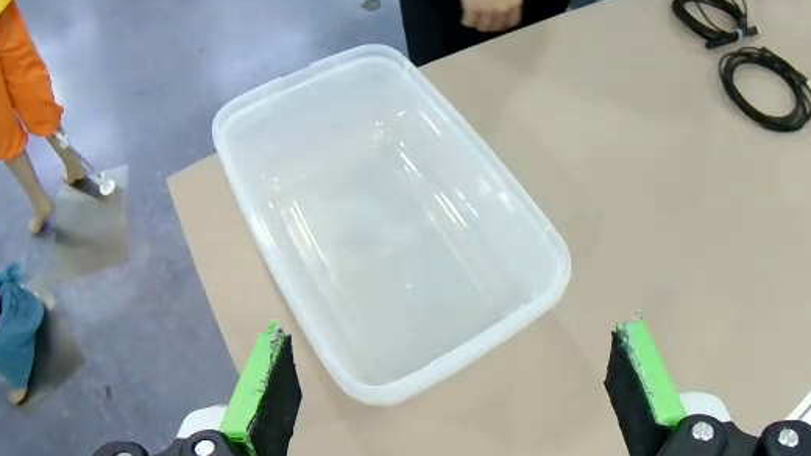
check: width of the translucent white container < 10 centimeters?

No.

